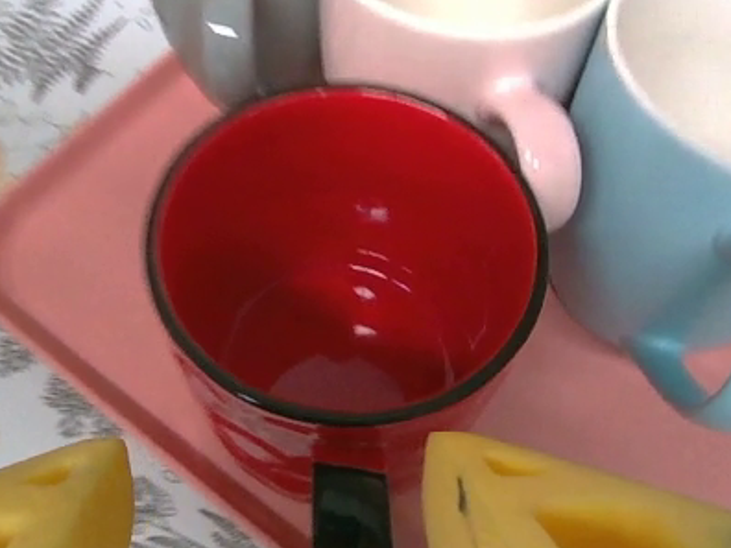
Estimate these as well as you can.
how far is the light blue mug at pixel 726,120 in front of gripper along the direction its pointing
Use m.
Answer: Still 0.125 metres.
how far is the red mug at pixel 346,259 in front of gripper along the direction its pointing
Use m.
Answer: Still 0.124 metres.
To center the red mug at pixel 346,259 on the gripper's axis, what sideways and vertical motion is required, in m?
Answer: Shift 0.023 metres right and 0.040 metres down.
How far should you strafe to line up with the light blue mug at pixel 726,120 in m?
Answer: Just about 0.132 metres right.
